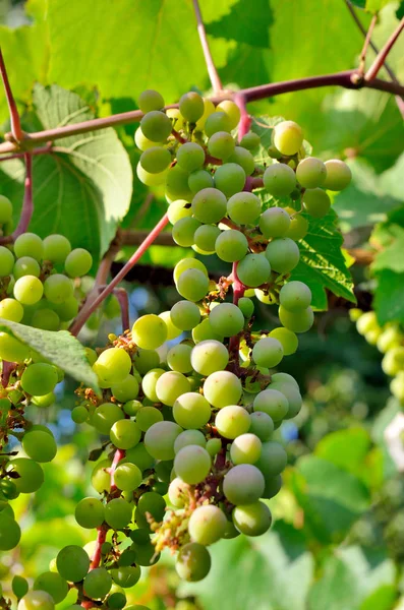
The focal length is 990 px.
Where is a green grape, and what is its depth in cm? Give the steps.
Pixel: (243, 484)
Endpoints: (226, 497), (260, 471)
Apparent span = √((260 - 226)² + (497 - 471)²) = 43 px
Physical span ≈ 1.3 cm
Depth = focal length × physical span / apparent span = 990 × 1.3 / 43 = 29.9 cm
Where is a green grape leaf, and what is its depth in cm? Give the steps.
Pixel: (324, 261)
Endpoints: (318, 219), (326, 308)
Apparent span = √((326 - 318)² + (308 - 219)²) = 89 px
Physical span ≈ 3.8 cm
Depth = focal length × physical span / apparent span = 990 × 3.8 / 89 = 42.3 cm
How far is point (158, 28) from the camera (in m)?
0.552
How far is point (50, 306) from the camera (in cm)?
39.2
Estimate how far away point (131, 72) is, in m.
0.553
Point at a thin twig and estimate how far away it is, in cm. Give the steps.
Pixel: (117, 277)
Endpoints: (71, 332), (167, 217)
Apparent span = √((167 - 71)² + (332 - 217)²) = 150 px
Physical span ≈ 6.1 cm
Depth = focal length × physical span / apparent span = 990 × 6.1 / 150 = 40.3 cm
